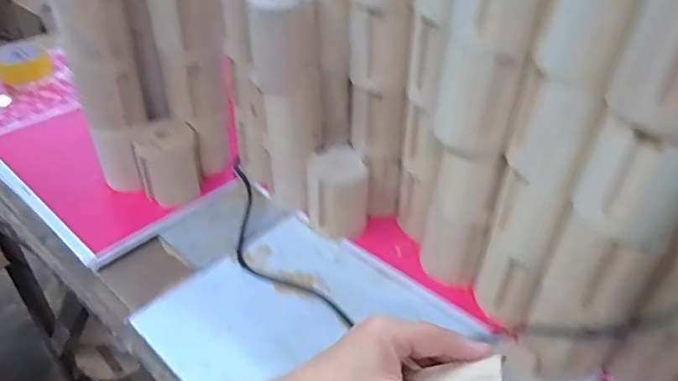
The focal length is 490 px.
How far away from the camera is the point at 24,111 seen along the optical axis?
0.94 metres

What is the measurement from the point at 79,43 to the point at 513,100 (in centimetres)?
53.2

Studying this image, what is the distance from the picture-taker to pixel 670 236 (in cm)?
37.1

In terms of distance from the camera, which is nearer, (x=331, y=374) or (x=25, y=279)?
(x=331, y=374)

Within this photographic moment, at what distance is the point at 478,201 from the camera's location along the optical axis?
0.52 m

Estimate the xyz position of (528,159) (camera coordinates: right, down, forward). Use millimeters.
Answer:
(170, -28, 437)

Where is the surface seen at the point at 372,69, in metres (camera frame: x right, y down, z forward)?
(0.038, -0.139, 0.558)

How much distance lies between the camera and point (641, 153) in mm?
343

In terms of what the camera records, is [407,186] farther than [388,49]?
Yes

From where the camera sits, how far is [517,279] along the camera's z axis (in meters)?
0.51

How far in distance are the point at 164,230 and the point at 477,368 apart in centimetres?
48.9

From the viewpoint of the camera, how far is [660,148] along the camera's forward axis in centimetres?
33.5

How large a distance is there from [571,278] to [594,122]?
0.14m

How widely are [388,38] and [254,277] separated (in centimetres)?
32.3

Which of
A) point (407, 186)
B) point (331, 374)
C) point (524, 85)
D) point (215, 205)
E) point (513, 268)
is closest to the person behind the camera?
point (331, 374)

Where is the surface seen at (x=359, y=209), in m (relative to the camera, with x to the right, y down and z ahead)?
(0.027, 0.025, 0.643)

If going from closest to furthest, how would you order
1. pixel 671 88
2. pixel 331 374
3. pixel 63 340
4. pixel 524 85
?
pixel 331 374
pixel 671 88
pixel 524 85
pixel 63 340

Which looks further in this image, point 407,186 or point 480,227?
point 407,186

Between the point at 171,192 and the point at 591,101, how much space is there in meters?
0.54

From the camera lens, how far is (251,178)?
28.93 inches

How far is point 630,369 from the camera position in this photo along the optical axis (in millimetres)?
484

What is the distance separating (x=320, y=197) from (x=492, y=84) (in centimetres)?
26.2

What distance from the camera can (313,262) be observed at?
2.032ft
